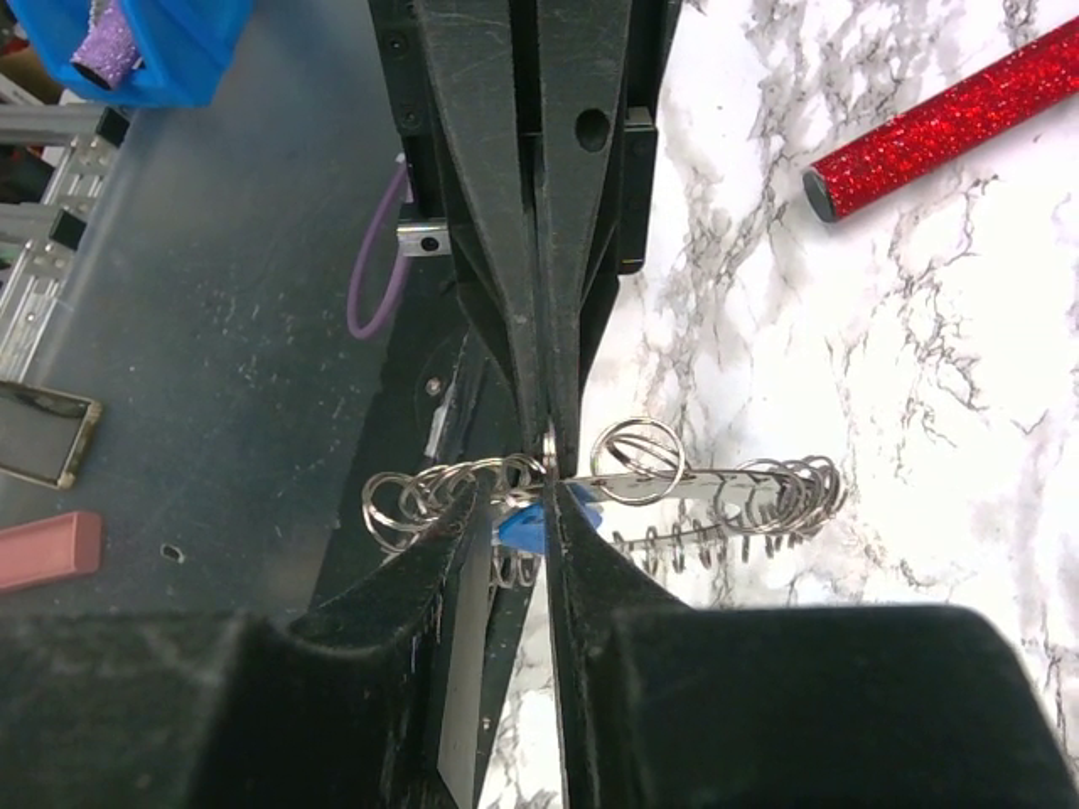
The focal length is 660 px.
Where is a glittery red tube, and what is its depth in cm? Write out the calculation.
Pixel: (1020, 85)
Endpoints: (936, 96), (966, 150)
Apparent size = sqrt((966 - 936)^2 + (150 - 96)^2) = 62 px
Actual size ≈ 3.6 cm
Depth = focal length * actual size / apparent size = 660 * 3.6 / 62 = 38.3 cm
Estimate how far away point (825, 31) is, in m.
0.457
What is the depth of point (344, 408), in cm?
49.0
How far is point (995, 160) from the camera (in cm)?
39.7
